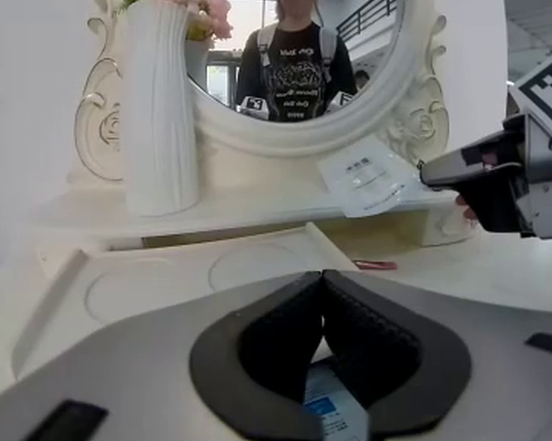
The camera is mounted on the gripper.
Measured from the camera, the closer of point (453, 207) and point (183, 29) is point (183, 29).
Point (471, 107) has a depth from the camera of 36.4 cm.
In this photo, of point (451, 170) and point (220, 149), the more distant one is point (220, 149).
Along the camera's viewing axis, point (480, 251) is 29.6 cm out.
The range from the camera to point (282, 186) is 35.8 cm.
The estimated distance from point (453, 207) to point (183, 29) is 44.4 cm.
